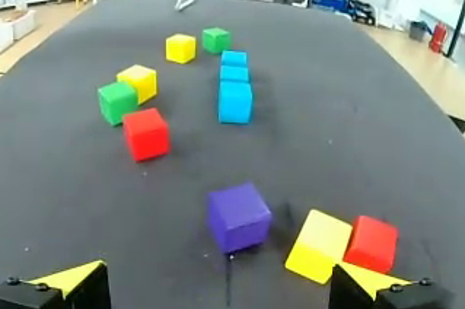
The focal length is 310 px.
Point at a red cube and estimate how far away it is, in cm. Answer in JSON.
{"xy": [145, 126], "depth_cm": 23.7}
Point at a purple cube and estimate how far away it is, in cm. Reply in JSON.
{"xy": [239, 213], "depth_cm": 18.0}
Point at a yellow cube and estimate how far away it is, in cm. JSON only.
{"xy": [319, 245], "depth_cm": 16.7}
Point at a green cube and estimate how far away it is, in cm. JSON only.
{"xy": [115, 96], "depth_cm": 26.9}
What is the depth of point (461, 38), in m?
3.365
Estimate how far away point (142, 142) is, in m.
0.238
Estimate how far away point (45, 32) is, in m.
2.536
